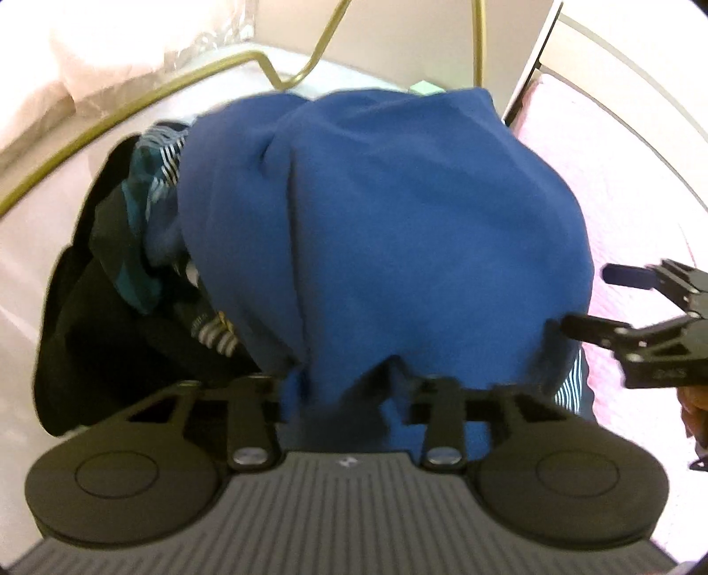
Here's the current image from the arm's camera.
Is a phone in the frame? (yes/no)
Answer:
no
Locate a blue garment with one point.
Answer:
(390, 230)
